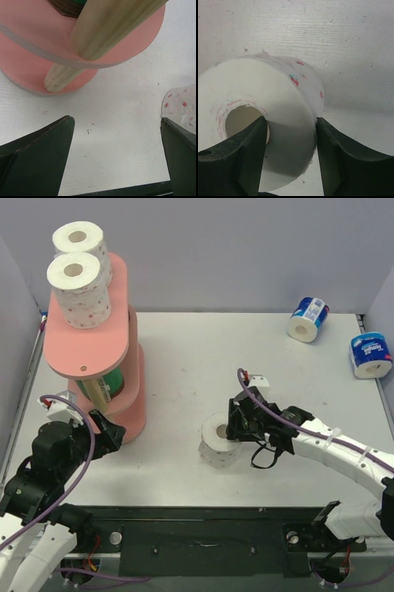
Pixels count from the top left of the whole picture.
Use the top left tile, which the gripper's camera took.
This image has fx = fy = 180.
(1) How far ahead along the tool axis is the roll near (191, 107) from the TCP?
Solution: 0.127 m.
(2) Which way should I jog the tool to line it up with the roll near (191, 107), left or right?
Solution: Easy: right.
